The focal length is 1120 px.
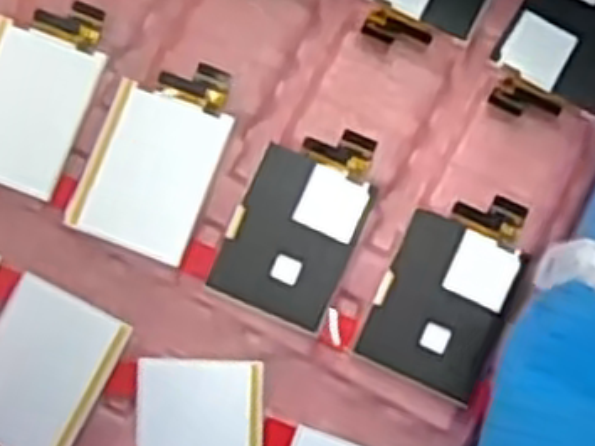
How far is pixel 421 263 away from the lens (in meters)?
0.320

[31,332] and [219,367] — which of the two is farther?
[31,332]

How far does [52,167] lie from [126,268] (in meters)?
0.036

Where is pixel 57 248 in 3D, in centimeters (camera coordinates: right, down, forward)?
(-6.9, 0.7, 31.7)

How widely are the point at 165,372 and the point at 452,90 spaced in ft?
0.389

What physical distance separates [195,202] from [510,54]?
10.1 centimetres

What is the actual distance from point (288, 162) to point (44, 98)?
0.073 metres

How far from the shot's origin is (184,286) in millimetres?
321

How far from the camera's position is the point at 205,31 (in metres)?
0.333

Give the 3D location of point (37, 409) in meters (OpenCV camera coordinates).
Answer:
(-0.082, 0.059, 0.347)

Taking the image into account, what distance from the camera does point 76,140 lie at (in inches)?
12.74

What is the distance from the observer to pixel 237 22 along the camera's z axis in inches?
13.18

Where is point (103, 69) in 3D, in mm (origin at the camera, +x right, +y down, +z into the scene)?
(-57, -45, 328)

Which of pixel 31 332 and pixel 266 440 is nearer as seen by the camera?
pixel 266 440

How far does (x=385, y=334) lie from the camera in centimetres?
31.5

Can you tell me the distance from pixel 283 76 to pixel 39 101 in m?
0.072

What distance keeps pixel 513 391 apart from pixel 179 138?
0.117 meters

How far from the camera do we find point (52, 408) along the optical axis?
34.9cm

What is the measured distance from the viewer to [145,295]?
0.318 m

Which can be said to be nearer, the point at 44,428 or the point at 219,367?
the point at 219,367

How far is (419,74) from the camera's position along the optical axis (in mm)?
337
